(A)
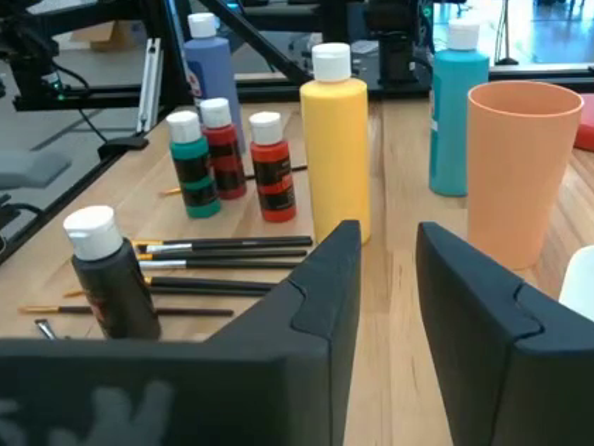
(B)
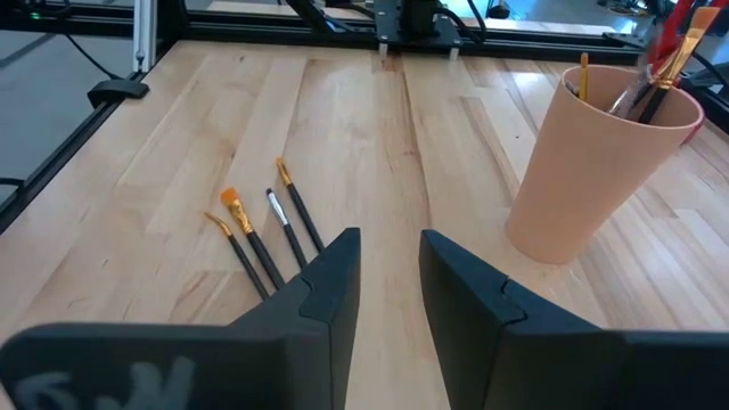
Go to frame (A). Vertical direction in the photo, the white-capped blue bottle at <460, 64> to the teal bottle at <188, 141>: down.
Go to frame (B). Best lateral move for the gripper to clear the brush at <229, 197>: right.
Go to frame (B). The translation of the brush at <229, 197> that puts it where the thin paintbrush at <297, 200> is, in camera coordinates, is 57 millimetres right, 2 millimetres down and 5 millimetres forward.
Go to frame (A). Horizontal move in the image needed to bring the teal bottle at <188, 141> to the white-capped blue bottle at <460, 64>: right.
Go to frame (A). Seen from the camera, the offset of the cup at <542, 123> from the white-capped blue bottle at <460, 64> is 27 millimetres right, 66 millimetres down and 104 millimetres back.
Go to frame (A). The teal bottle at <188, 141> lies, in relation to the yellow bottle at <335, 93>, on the left side of it in the image.
